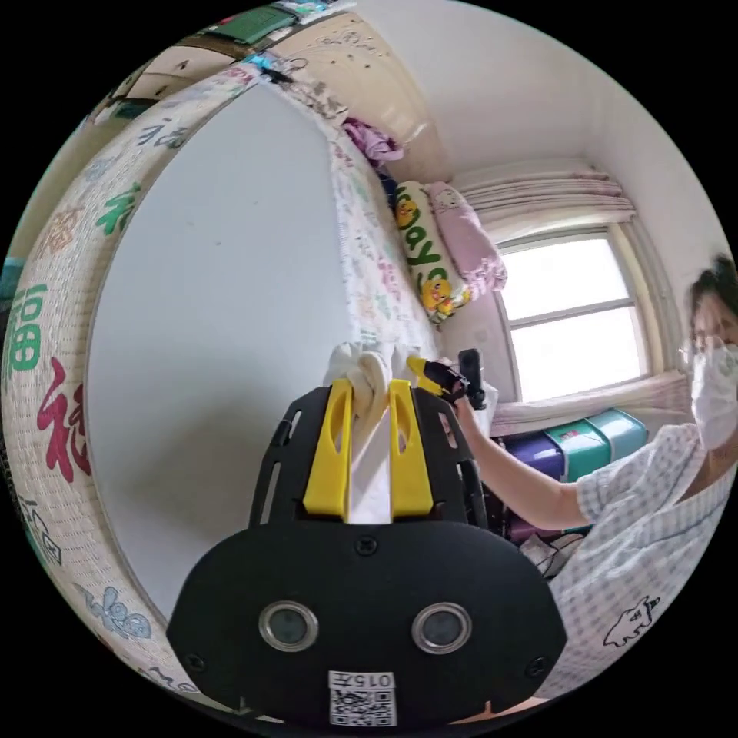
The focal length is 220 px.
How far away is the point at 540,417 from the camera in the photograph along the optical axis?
4.510 feet

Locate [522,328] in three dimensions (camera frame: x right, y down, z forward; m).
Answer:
(1.432, -0.470, 1.744)

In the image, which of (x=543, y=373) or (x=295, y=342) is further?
(x=543, y=373)

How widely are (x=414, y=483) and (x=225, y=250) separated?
365 mm

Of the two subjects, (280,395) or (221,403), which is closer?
(221,403)

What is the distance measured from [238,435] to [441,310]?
147.2 centimetres

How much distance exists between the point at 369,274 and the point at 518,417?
151.8 cm

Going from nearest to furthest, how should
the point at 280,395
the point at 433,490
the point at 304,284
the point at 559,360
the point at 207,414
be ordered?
the point at 433,490 < the point at 207,414 < the point at 280,395 < the point at 304,284 < the point at 559,360

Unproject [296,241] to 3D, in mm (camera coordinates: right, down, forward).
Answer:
(-159, -284, 383)

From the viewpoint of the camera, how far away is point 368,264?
72.2 cm

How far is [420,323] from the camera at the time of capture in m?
1.241

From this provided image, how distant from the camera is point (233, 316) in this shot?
0.827 feet

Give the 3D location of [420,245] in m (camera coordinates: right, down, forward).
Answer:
(0.309, -0.843, 1.210)

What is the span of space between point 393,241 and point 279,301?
42.18 inches

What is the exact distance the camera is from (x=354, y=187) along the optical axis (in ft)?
2.583

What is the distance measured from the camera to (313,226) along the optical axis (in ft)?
1.466

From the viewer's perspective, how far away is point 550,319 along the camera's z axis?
5.295 feet

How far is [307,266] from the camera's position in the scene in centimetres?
40.6

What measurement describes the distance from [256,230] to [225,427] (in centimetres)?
32.5

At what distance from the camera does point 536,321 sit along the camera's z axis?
1.674m

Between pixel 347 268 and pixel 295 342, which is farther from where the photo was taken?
pixel 347 268

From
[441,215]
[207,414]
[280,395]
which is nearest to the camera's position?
[207,414]

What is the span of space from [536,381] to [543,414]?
45.9 centimetres
